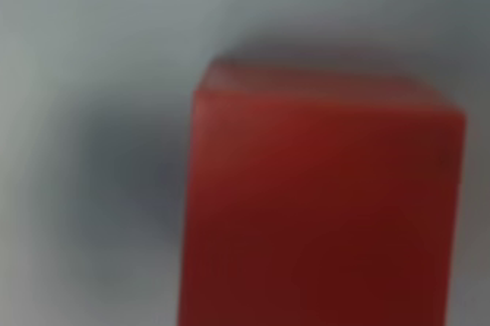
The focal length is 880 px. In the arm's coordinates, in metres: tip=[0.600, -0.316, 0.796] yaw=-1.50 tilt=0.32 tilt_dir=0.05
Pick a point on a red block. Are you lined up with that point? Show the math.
Red block: pixel (319, 215)
Going straight down, the gripper lands at: (272, 269)
Error right in the picture ≈ 0.008 m
Error up in the picture ≈ 0.007 m
Picture right, in the arm's axes = (cos(yaw), sin(yaw)) = (cos(-1.50), sin(-1.50)) = (0.071, -0.997)
Picture up, in the arm's axes = (-sin(yaw), cos(yaw)) = (0.997, 0.071)
Move = error right · picture right + error up · picture up = 0.008 · (0.071, -0.997) + 0.007 · (0.997, 0.071) = (0.008, -0.007) m
Target = tip + move = (0.600, -0.316) + (0.008, -0.007) = (0.608, -0.323) m
Length of the move = √(0.008² + (-0.007)²) = 0.011 m
Lined up (within 0.02 m)? 0.011 < 0.02, so yes
